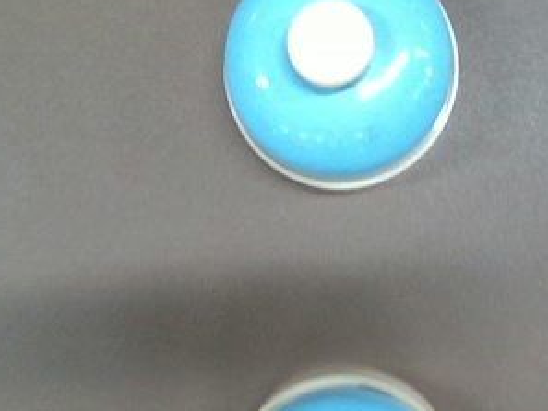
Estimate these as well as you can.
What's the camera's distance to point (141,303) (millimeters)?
approx. 213 millimeters
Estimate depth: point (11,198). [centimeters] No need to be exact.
approx. 22 centimeters
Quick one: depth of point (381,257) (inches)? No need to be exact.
approx. 8 inches
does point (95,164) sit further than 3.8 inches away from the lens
yes
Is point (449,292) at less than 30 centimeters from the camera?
yes
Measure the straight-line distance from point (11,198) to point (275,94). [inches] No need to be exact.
approx. 4 inches
